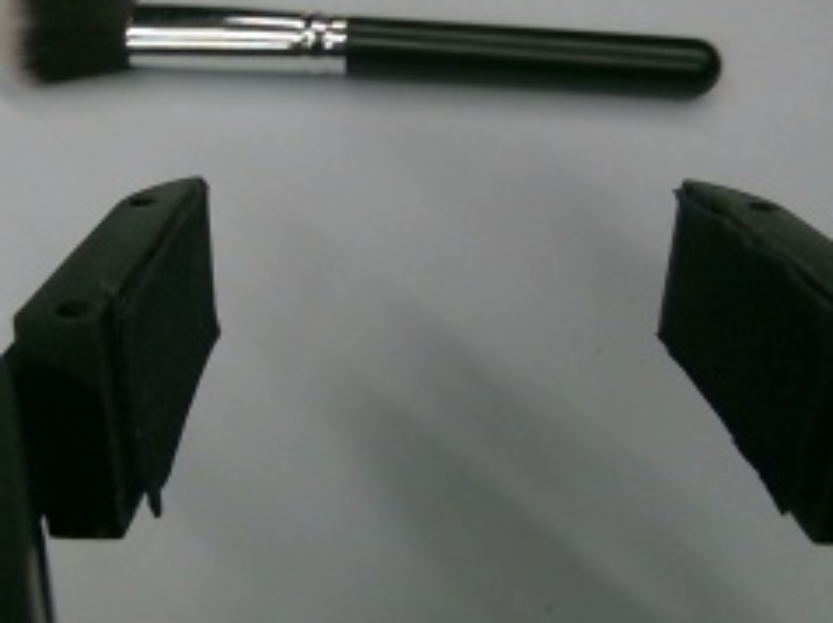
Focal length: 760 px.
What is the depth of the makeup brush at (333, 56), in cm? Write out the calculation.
True size ~ 14.0 cm
Edge pixels: (18, 26), (701, 93)
Size in pixels = sqrt((701 - 18)**2 + (93 - 26)**2) = 686 px
Depth = focal length * true size / size in pixels = 760 * 14.0 / 686 = 15.5 cm
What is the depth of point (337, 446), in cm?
13.0
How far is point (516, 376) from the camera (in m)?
0.133
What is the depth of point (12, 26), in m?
0.161
